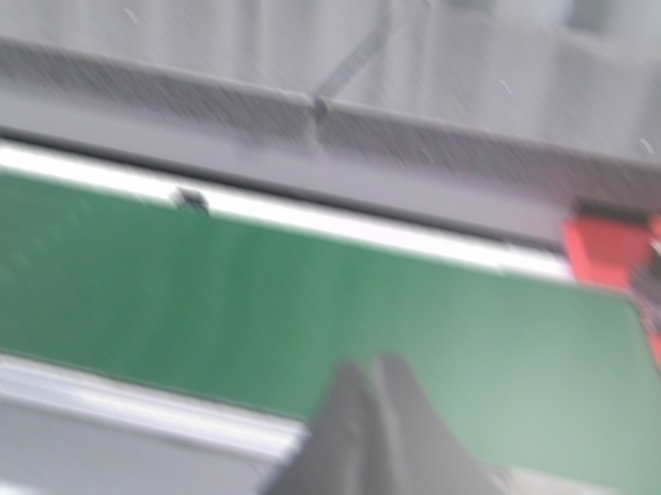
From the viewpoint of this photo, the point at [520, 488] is 9.9 inches away.
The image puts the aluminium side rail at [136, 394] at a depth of 10.8 inches.
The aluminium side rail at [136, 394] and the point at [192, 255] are 4.1 inches apart.
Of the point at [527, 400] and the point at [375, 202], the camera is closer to the point at [527, 400].
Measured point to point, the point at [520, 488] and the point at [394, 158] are 13.2 inches apart.
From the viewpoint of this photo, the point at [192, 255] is 14.3 inches away.
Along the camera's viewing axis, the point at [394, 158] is 21.4 inches out.
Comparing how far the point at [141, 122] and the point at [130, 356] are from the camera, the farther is the point at [141, 122].
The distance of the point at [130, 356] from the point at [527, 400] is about 6.7 inches.
